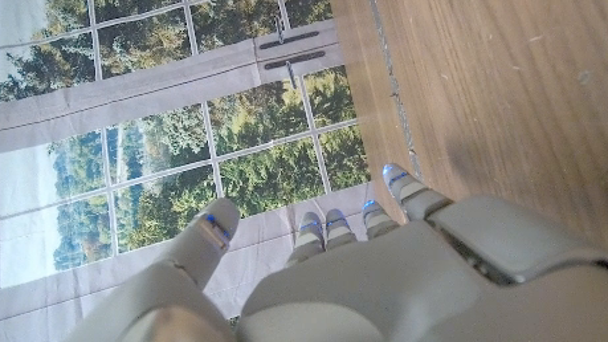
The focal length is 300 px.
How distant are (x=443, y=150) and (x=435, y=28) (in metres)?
0.081

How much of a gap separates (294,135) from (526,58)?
0.475m

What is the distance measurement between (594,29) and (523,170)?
6.4 centimetres

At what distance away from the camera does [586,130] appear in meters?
0.100

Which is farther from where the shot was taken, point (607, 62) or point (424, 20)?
point (424, 20)

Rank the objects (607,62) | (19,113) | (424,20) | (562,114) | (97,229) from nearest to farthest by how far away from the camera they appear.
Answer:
(607,62)
(562,114)
(424,20)
(97,229)
(19,113)

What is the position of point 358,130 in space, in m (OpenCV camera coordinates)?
(0.109, -0.073, 0.576)

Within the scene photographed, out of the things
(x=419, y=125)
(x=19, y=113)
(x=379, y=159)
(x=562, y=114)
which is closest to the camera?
(x=562, y=114)

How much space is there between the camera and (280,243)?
541 millimetres

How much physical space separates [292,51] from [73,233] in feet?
1.681

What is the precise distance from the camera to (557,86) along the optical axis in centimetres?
11.0

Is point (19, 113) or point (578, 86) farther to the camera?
point (19, 113)

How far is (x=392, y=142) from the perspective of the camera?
35.9cm

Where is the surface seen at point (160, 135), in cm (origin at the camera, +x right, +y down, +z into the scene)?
(-27.3, -6.2, 60.5)

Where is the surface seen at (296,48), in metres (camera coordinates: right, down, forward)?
(-0.013, -0.231, 0.620)

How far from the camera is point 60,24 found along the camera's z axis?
2.241 ft

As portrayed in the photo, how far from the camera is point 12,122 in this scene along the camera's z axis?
63.5 centimetres

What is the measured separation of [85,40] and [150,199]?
1.165 ft

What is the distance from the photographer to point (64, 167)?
60.5cm

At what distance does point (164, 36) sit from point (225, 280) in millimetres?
476

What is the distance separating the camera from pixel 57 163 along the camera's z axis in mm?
608

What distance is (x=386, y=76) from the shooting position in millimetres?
332

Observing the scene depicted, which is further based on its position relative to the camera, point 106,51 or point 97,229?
point 106,51
